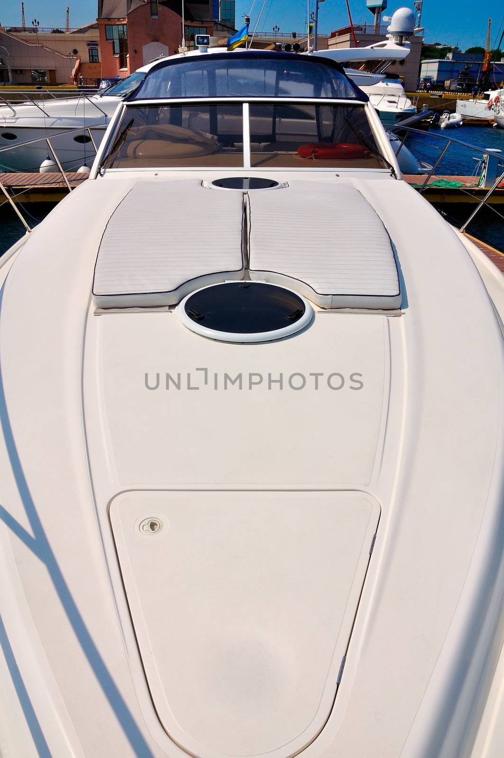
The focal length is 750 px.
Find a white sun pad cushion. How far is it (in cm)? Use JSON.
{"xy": [323, 245], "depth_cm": 407.8}
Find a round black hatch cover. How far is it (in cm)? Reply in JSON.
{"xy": [244, 311], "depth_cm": 377.0}
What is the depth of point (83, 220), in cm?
448.4
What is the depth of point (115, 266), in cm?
392.0
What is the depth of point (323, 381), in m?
3.559
